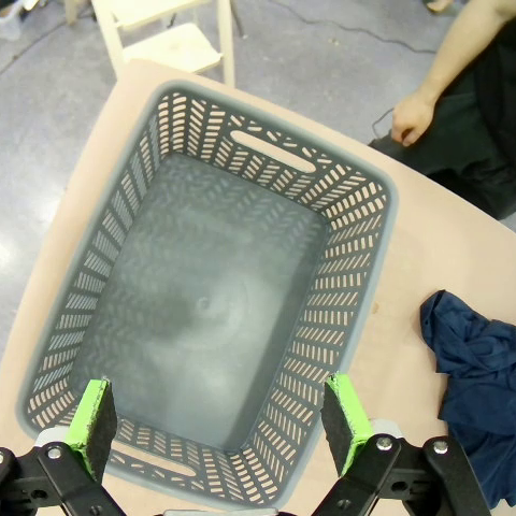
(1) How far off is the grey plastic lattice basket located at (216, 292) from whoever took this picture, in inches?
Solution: Close to 15.8in.
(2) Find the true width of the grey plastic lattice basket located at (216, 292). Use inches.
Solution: Best guess: 8.9in.
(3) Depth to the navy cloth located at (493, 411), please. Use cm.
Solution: About 36.6cm.
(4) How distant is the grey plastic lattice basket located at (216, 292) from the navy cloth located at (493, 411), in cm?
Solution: My estimate is 38.4cm.
